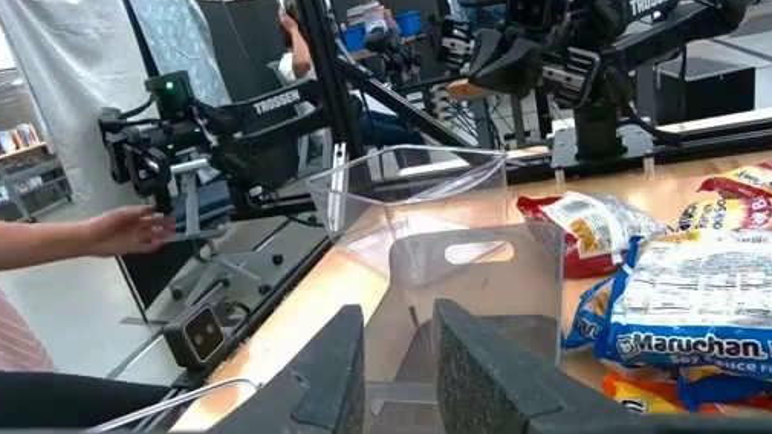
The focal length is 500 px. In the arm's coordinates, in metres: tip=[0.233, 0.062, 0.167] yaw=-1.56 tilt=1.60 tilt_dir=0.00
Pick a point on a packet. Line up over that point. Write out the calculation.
Packet: pixel (722, 300)
Going straight down, the gripper lands: below the image
Offset right in the image ≈ 0.170 m
Offset up in the image ≈ 0.140 m
Image right, in the arm's axes = (cos(yaw), sin(yaw)) = (cos(-1.56), sin(-1.56)) = (0.011, -1.000)
Image up, in the arm's axes = (-sin(yaw), cos(yaw)) = (1.000, 0.011)
Move = offset right × image right + offset up × image up = 0.170 × (0.011, -1.000) + 0.140 × (1.000, 0.011) = (0.142, -0.168) m
Goal = tip + move = (0.233, 0.062) + (0.142, -0.168) = (0.375, -0.106) m
Distance to move = √(0.142² + (-0.168)²) = 0.220 m
Lined up before moving (within 0.02 m)? 0.220 ≥ 0.02, so no
